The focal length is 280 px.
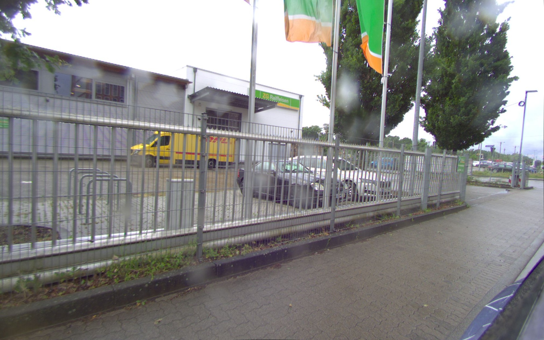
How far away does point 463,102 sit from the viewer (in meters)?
18.8

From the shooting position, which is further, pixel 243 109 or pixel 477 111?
pixel 243 109

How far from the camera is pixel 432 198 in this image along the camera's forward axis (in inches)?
314

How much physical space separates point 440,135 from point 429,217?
16.7 m

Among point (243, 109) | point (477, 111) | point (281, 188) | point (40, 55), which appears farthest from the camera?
point (243, 109)

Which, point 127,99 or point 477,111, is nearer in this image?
point 477,111

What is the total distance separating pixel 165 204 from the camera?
7.27m

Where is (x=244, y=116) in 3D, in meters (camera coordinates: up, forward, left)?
(4.95, 28.48, 2.36)

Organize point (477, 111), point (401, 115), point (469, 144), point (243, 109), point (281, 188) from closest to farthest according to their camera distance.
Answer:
point (281, 188), point (401, 115), point (477, 111), point (469, 144), point (243, 109)

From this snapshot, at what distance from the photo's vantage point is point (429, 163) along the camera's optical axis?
7477mm

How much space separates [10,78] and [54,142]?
8.58 feet

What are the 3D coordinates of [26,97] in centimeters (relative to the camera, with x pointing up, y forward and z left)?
(422, 1771, 1524)

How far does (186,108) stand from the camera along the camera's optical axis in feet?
80.0

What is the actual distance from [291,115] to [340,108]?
2125 centimetres

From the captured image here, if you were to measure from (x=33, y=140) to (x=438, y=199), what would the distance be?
891 centimetres

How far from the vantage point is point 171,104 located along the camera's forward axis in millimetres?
23636

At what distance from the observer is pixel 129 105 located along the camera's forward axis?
21553mm

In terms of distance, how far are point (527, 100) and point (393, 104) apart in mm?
15532

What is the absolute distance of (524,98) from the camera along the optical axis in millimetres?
19017

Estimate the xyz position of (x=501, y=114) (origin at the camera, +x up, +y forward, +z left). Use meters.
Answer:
(3.40, 18.90, -15.65)

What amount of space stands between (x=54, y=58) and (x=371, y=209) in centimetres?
564

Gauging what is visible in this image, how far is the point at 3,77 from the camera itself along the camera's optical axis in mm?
3926
